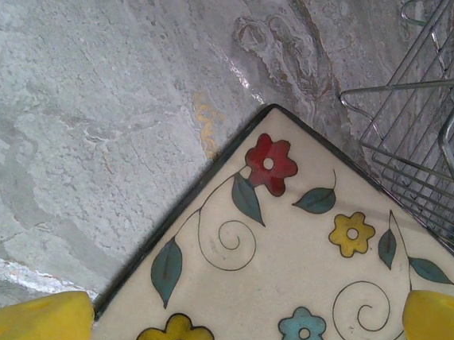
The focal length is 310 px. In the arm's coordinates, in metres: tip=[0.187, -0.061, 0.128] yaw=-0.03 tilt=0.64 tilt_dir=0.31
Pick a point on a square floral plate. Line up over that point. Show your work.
Square floral plate: pixel (281, 272)
Where the gripper would land: (132, 208)
Error right in the picture ~ 0.088 m
Error up in the picture ~ -0.053 m
Picture right, in the arm's axes = (cos(yaw), sin(yaw)) = (cos(-0.03), sin(-0.03)) = (1.000, -0.030)
Picture up, in the arm's axes = (-sin(yaw), cos(yaw)) = (0.030, 1.000)
Move = error right * picture right + error up * picture up = 0.088 * (1.000, -0.030) + (-0.053) * (0.030, 1.000) = (0.086, -0.056) m
Goal = tip + move = (0.187, -0.061) + (0.086, -0.056) = (0.273, -0.117) m
Distance to move = sqrt(0.086**2 + (-0.056)**2) = 0.103 m
Lined up before moving (within 0.02 m)? 0.103 >= 0.02, so no
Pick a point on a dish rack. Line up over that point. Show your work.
Dish rack: pixel (427, 141)
Where the gripper would land: (132, 208)
Error right in the picture ~ 0.354 m
Error up in the picture ~ 0.023 m
Picture right, in the arm's axes = (cos(yaw), sin(yaw)) = (cos(-0.03), sin(-0.03)) = (1.000, -0.030)
Picture up, in the arm's axes = (-sin(yaw), cos(yaw)) = (0.030, 1.000)
Move = error right * picture right + error up * picture up = 0.354 * (1.000, -0.030) + 0.023 * (0.030, 1.000) = (0.355, 0.012) m
Goal = tip + move = (0.187, -0.061) + (0.355, 0.012) = (0.542, -0.049) m
Distance to move = sqrt(0.355**2 + 0.012**2) = 0.355 m
Lined up before moving (within 0.02 m)? 0.355 >= 0.02, so no
